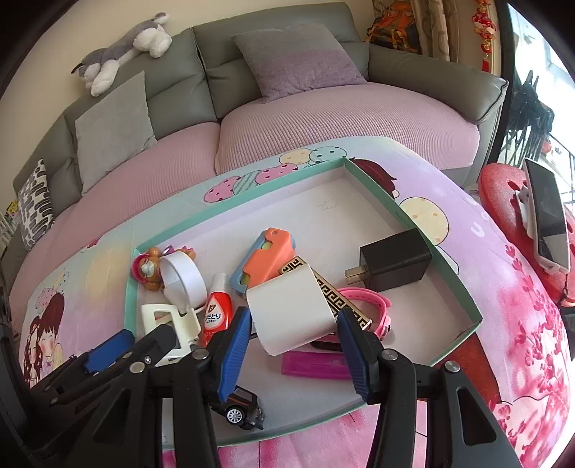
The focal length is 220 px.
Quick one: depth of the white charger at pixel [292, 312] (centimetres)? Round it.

~12 cm.

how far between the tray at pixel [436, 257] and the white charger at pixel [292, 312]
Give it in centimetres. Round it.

~13 cm.

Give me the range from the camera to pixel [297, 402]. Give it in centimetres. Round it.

~14 cm.

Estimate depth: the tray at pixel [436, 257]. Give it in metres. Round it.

~0.16 m.

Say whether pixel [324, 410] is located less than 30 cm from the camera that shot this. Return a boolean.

True

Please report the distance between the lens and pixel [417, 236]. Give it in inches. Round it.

~6 in.

